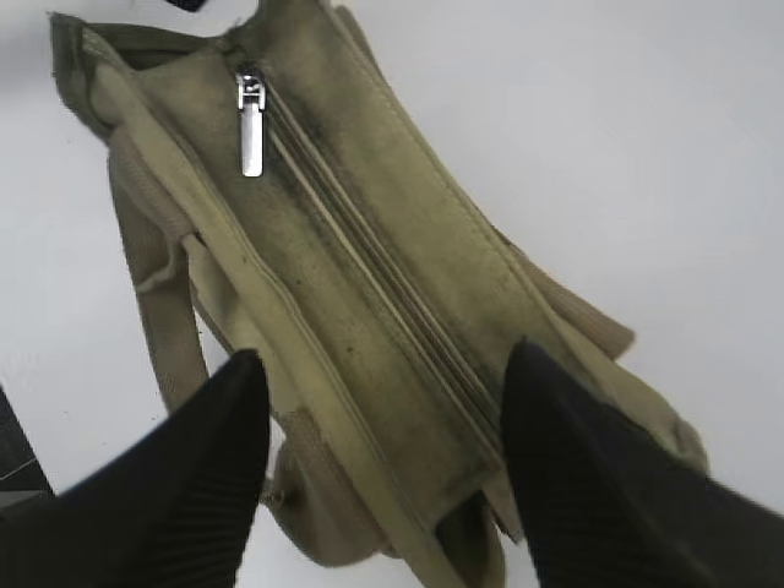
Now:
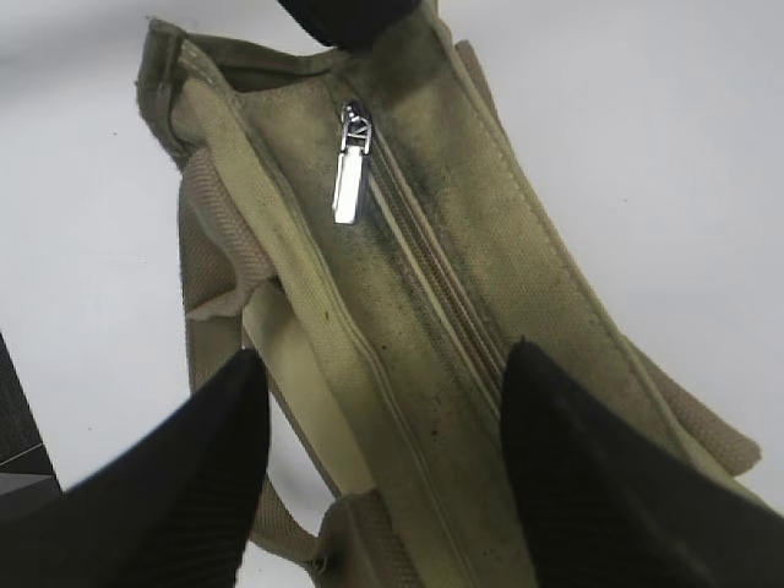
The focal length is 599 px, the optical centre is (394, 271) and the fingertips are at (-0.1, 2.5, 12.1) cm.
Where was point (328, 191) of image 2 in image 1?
[234, 149]
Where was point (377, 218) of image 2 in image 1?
[281, 167]
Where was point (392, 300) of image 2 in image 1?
[304, 240]
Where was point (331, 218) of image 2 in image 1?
[240, 173]
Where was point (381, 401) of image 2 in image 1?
[296, 328]
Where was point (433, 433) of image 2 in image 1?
[348, 349]
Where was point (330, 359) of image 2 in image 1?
[252, 299]
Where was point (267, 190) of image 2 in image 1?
[176, 155]
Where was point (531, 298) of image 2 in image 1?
[422, 217]
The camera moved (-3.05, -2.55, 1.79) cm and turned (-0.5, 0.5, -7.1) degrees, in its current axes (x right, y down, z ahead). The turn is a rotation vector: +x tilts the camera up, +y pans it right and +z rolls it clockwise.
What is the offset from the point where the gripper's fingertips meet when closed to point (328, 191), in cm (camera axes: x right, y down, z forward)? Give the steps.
Match in image 1: (234, 149)
Lens distortion: small
Corrected for the turn = (234, 149) rotated by (0.5, -0.5, 7.1) degrees = (245, 124)
Parallax in x = 245 - 328 = -83 px
Pixels from centre = 245 - 394 = -149 px
Depth = (focal length * move right - pixels from centre * move ahead) / parallax = (599 * (-3.05) - (-149) * 1.79) / (-83) = (-1826.95 - (-266.71)) / (-83) = -1560.24 / (-83) = 18.8 cm
Right of the camera = (x - centre x) * depth / focal length = (328 - 394) * 18.8 / 599 = -2.1 cm
Down from the camera = (y - centre y) * depth / focal length = (191 - 271) * 18.8 / 599 = -2.5 cm
From the fingertips = (right, down, depth) - fingertips = (-2.1, -2.5, 18.8) - (-0.1, 2.5, 12.1) = (-2.0, -5.0, 6.7) cm
If I closed now, would that point be between the fingertips? no
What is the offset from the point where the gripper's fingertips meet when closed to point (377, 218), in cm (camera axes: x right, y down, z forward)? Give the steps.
Match in image 1: (281, 167)
Lens distortion: small
Corrected for the turn = (281, 167) rotated by (0.5, -0.5, 7.1) degrees = (290, 148)
Parallax in x = 290 - 377 = -87 px
Pixels from centre = 290 - 394 = -104 px
Depth = (focal length * move right - pixels from centre * move ahead) / parallax = (599 * (-3.05) - (-104) * 1.79) / (-87) = (-1826.95 - (-186.16)) / (-87) = -1640.79 / (-87) = 18.9 cm
Right of the camera = (x - centre x) * depth / focal length = (377 - 394) * 18.9 / 599 = -0.5 cm
Down from the camera = (y - centre y) * depth / focal length = (218 - 271) * 18.9 / 599 = -1.7 cm
From the fingertips = (right, down, depth) - fingertips = (-0.5, -1.7, 18.9) - (-0.1, 2.5, 12.1) = (-0.4, -4.2, 6.8) cm
If I closed now, would that point be between the fingertips? no
